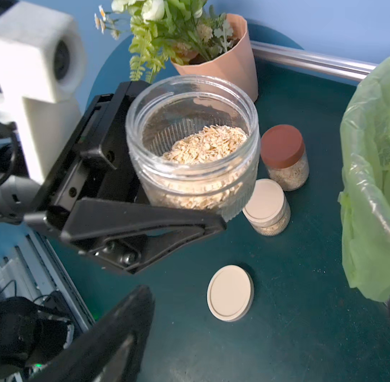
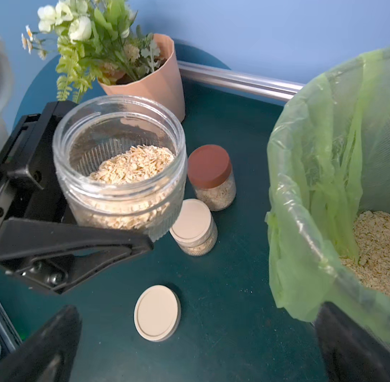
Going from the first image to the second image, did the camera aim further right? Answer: Yes.
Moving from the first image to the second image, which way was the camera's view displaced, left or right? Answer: Right.
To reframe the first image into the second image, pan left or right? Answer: Right.
